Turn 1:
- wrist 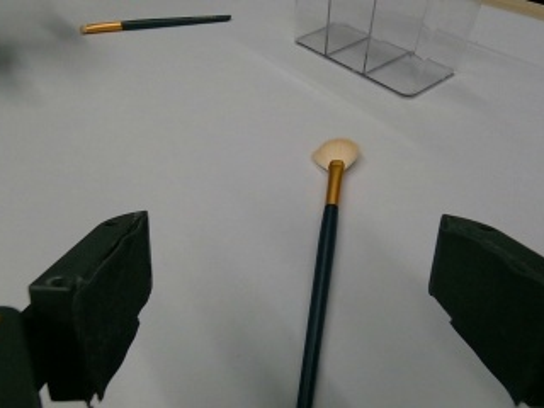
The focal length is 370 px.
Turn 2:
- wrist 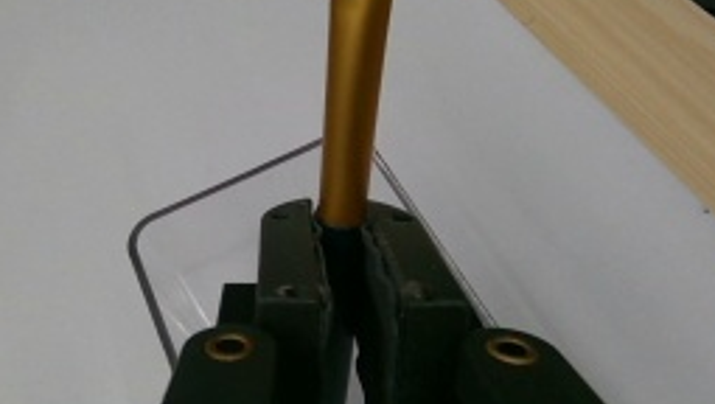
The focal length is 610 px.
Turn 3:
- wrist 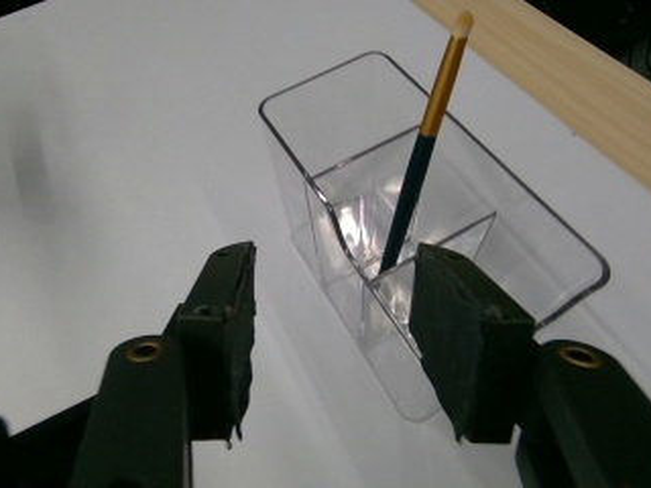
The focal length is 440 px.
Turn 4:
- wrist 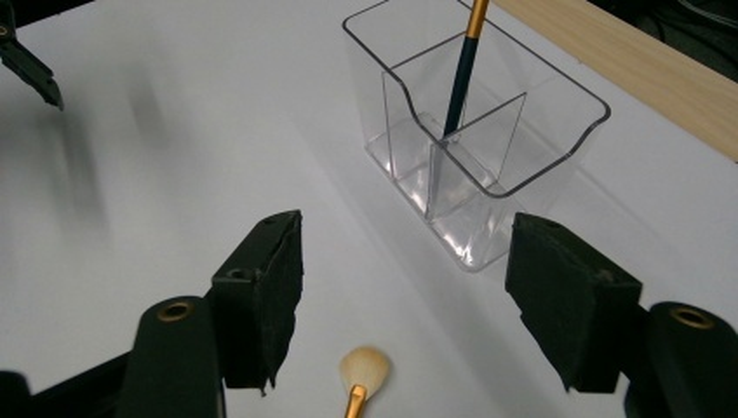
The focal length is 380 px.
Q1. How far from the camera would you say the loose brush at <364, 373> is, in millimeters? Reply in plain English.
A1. That's 202 millimetres.

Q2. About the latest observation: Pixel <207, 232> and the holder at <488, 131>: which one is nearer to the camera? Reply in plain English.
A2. It looks like the holder at <488, 131> is nearer.

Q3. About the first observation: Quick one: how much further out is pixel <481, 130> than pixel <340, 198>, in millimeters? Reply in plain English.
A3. Around 35 millimetres deeper.

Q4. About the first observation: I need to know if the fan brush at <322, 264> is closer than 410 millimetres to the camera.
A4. yes

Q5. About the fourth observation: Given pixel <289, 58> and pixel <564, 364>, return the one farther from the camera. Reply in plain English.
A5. Probably pixel <289, 58>.

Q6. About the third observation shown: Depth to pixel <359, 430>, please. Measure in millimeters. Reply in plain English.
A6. Estimated at 210 millimetres.

